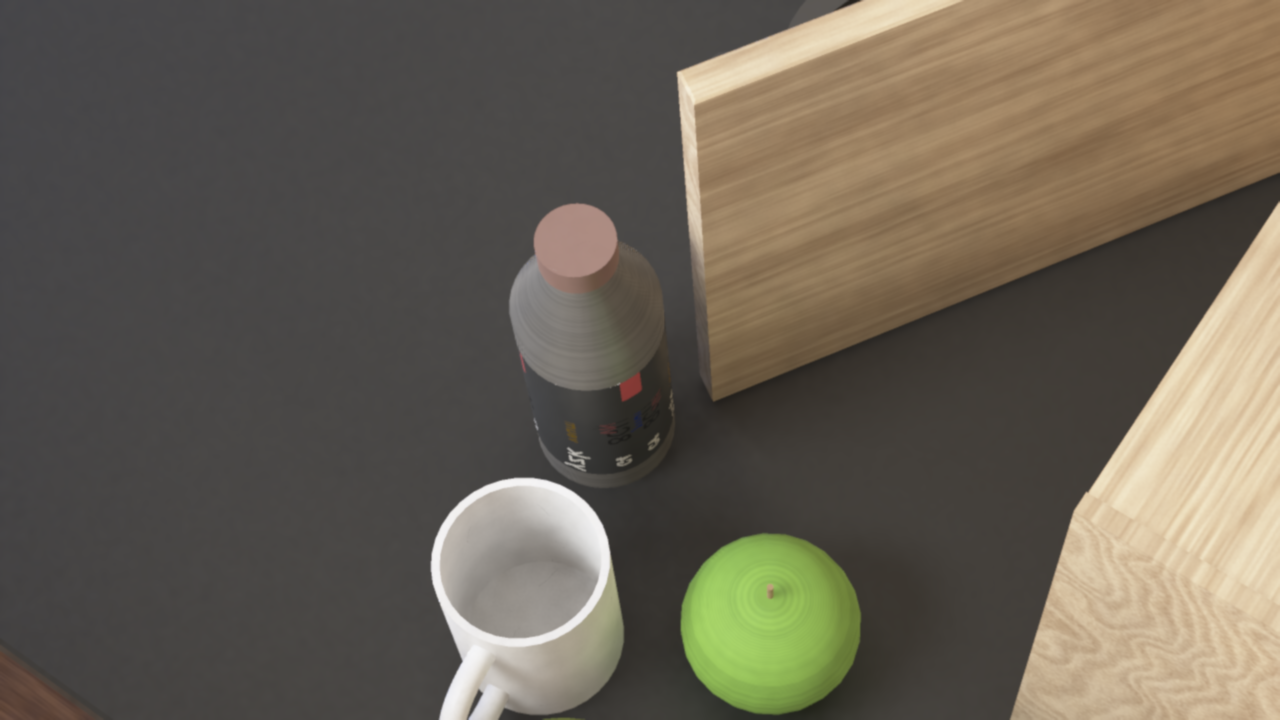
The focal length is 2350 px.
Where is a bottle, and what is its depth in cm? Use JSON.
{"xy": [593, 350], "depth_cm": 87.2}
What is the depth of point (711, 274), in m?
0.890
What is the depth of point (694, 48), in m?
1.072
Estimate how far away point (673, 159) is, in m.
1.048
